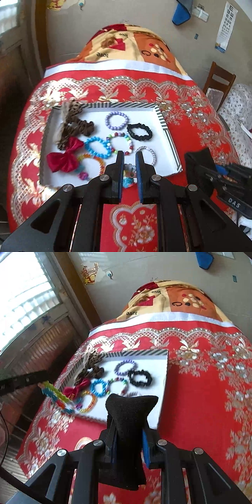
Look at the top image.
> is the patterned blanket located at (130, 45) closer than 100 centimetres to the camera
yes
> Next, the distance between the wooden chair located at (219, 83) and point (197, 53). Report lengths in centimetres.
37.6 centimetres
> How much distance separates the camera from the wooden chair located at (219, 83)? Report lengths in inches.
32.0 inches
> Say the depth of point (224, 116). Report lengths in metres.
1.031 metres
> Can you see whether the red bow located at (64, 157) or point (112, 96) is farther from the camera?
point (112, 96)
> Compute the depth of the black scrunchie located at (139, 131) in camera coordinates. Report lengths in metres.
0.340 metres
